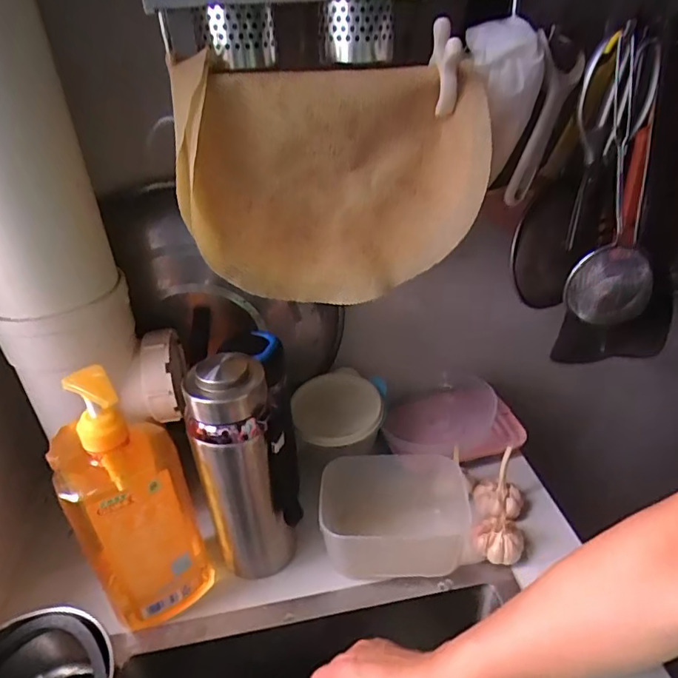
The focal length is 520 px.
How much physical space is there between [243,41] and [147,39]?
69mm

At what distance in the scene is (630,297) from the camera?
0.496m

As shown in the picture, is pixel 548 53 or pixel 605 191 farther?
pixel 605 191

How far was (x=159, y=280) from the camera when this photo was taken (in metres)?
0.544

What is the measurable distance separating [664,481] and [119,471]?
97.1 centimetres

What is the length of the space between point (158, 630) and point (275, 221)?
0.392m

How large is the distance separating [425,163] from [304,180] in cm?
10.5

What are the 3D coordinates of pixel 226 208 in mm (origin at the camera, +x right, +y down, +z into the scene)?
(-93, -108, 427)

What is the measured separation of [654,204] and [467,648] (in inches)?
18.02

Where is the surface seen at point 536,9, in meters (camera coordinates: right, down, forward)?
(0.159, -0.264, 0.414)

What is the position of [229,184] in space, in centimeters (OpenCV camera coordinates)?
(-8.9, -12.5, 42.1)

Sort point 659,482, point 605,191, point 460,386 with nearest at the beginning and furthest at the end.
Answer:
point 605,191, point 460,386, point 659,482

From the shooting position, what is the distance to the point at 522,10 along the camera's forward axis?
403mm

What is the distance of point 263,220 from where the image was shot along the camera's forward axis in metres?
0.440

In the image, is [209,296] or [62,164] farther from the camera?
[209,296]

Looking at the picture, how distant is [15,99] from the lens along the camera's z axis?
14.95 inches

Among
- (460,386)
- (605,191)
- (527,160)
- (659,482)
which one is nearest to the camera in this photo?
(527,160)

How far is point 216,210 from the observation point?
1.389ft

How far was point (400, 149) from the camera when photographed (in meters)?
0.428

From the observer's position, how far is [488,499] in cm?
57.4

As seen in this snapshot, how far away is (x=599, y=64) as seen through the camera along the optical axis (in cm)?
45.1

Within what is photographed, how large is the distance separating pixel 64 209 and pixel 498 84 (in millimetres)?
367

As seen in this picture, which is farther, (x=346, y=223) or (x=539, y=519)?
(x=539, y=519)
